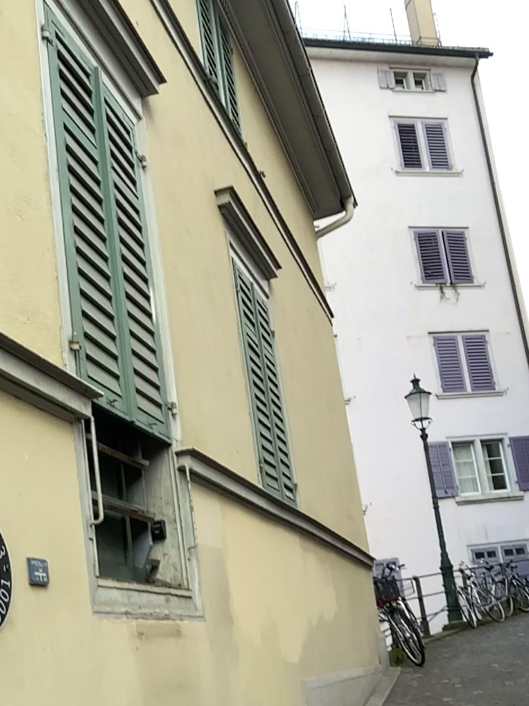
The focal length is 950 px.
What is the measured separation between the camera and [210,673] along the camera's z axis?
4076 mm

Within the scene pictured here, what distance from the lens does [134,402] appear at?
408 centimetres

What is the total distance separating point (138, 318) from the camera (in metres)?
4.33

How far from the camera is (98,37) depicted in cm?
450

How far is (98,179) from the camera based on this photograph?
413 centimetres

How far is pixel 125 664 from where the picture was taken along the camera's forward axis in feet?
10.6

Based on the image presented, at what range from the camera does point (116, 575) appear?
3.69m
